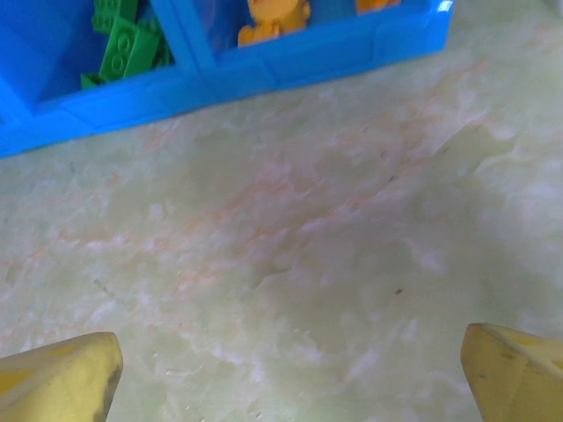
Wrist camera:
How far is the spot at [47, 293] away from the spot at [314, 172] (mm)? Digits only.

232

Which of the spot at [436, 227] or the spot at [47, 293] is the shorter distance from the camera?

spot at [436, 227]

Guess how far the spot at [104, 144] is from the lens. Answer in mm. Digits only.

304

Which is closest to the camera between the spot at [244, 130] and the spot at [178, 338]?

spot at [178, 338]

